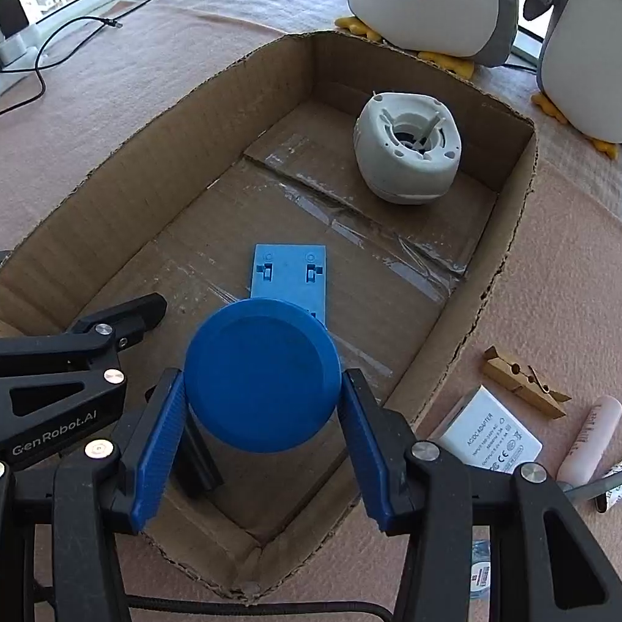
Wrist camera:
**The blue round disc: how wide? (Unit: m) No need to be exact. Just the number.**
0.05

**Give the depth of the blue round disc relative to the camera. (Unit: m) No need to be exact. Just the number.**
0.11

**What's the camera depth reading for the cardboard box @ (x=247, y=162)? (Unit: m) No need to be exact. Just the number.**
0.23

